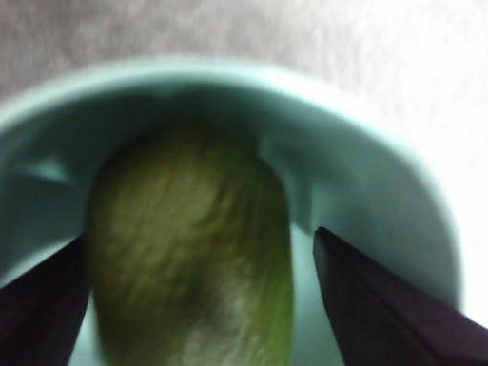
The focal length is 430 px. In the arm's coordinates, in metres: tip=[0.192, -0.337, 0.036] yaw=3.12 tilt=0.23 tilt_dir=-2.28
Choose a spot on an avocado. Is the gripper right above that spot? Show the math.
Avocado: pixel (190, 242)
Where the gripper would land: (210, 241)
Gap right in the image: about -0.009 m
Gap up in the image: about 0.015 m
Image right, in the arm's axes = (cos(yaw), sin(yaw)) = (cos(3.12), sin(3.12)) = (-1.000, 0.022)
Image up, in the arm's axes = (-sin(yaw), cos(yaw)) = (-0.022, -1.000)
Move = gap right * image right + gap up * image up = -0.009 * (-1.000, 0.022) + 0.015 * (-0.022, -1.000) = (0.009, -0.015) m
New position = tip + move = (0.192, -0.337) + (0.009, -0.015) = (0.201, -0.352) m
Distance to move = sqrt(0.009^2 + (-0.015)^2) = 0.017 m
Lined up (within 0.02 m)? 0.017 < 0.02, so yes
